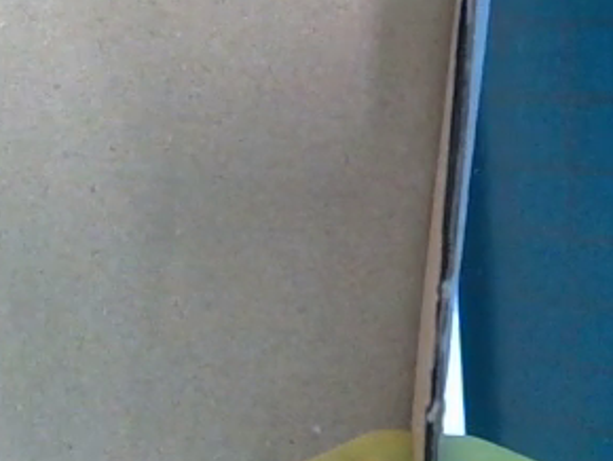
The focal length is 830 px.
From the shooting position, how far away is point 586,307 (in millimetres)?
430

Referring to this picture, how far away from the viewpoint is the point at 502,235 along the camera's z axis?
0.447 meters

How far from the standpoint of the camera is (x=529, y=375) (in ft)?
1.529

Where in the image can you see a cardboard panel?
[113, 77]

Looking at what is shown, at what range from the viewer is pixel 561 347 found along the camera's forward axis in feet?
1.468

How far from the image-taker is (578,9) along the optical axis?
0.380 metres

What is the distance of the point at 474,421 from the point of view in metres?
0.499
